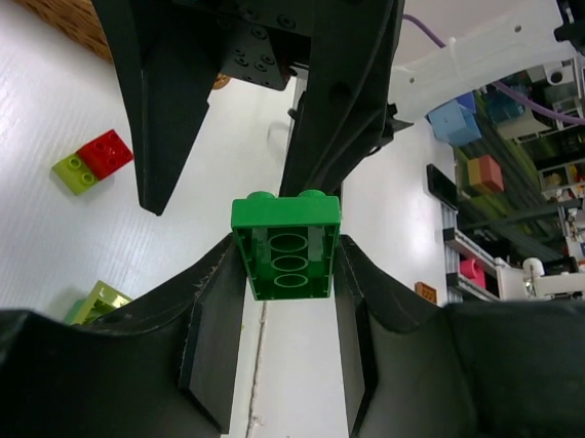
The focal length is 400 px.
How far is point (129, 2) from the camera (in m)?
0.135
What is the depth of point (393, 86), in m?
0.483
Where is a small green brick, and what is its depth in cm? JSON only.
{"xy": [72, 170], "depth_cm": 33.1}
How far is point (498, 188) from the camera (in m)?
2.675
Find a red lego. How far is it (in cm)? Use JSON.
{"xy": [106, 153], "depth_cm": 33.7}
